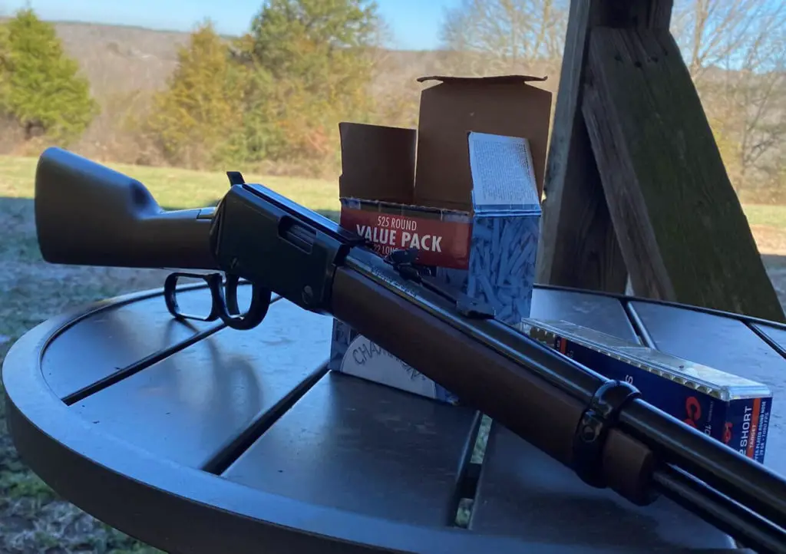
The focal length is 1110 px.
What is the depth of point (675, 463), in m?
0.485
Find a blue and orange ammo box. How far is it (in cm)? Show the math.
Pixel: (669, 383)
Edges: (523, 321), (766, 427)
Span in the image = √((766 - 523)² + (427 - 321)²) = 265 px
Real span ≈ 13.5 cm
Depth = focal length × real span / span in the image = 1110 × 13.5 / 265 = 56.5 cm
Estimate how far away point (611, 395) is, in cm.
50.7
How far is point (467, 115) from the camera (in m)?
0.699
